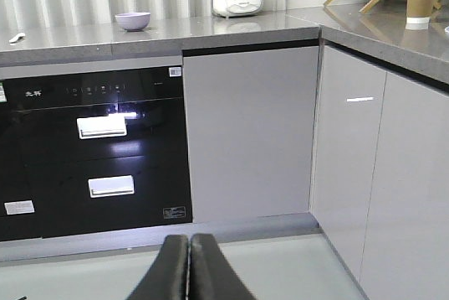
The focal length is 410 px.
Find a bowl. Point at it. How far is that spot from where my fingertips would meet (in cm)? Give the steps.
Where the fingertips would meet: pixel (190, 264), depth ≈ 12.0 cm
Bowl: pixel (132, 21), depth ≈ 150.1 cm
Ahead = object depth - fingertip depth = 150.1 - 12.0 = 138.1 cm
Right of the fingertips ≈ -20.9 cm
Down from the fingertips ≈ -53.1 cm
Distance = sqrt(ahead^2 + right^2 + down^2) = sqrt(138.1^2 + (-20.9)^2 + (-53.1)^2) = 149.4 cm
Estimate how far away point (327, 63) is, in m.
1.344
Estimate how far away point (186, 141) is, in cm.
149.1
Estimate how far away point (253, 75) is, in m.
1.400
